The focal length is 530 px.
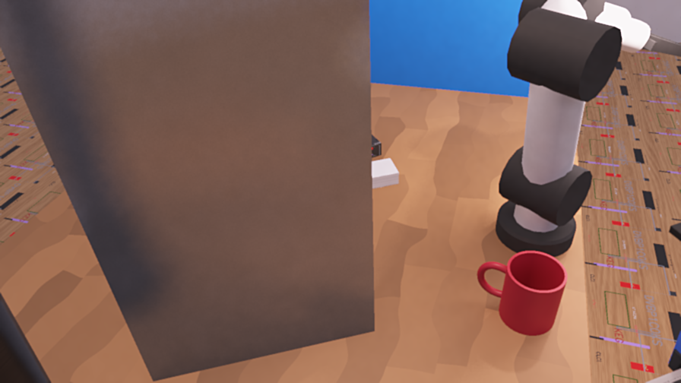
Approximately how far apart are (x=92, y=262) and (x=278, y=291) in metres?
0.39

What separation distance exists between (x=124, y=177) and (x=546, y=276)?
1.746 ft

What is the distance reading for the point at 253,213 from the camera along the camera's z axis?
0.54 m

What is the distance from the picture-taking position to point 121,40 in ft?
1.36

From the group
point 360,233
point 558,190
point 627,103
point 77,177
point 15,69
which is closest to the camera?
point 15,69

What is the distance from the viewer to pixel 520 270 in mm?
708

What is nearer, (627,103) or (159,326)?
(159,326)

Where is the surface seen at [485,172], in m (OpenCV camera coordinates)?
(0.266, -0.034, 0.974)

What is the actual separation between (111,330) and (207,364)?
6.41 inches

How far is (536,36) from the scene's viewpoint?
615mm

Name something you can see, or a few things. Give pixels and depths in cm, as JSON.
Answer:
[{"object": "mug", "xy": [524, 301], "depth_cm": 65.5}]

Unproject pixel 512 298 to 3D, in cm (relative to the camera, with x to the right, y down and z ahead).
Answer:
(21.7, 13.4, 66.7)

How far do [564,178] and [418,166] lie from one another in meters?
0.32

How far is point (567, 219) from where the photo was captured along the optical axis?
767 mm

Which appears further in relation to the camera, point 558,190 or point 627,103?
point 627,103

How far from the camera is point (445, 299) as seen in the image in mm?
741

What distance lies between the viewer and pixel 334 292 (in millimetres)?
642

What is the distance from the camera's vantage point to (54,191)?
207.4 centimetres
